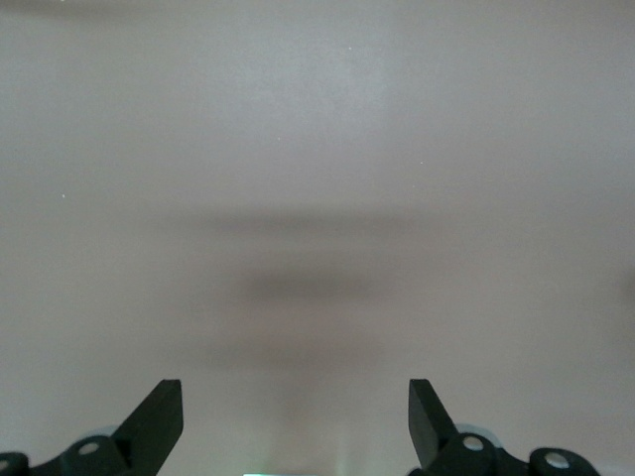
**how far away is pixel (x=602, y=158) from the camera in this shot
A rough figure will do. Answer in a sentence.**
The z-distance from the camera to pixel (x=602, y=158) is 52 centimetres.

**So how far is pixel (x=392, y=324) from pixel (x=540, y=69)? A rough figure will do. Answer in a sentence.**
The distance of pixel (x=392, y=324) from pixel (x=540, y=69) is about 40 centimetres.

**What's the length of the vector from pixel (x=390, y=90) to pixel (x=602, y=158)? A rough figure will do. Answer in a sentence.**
Between pixel (x=390, y=90) and pixel (x=602, y=158), the distance is 31 centimetres.

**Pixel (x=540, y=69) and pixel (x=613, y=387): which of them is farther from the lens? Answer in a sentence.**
Of the two, pixel (x=540, y=69) and pixel (x=613, y=387), the farther is pixel (x=613, y=387).

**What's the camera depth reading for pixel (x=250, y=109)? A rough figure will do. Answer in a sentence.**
The distance from the camera to pixel (x=250, y=109) is 50 centimetres.

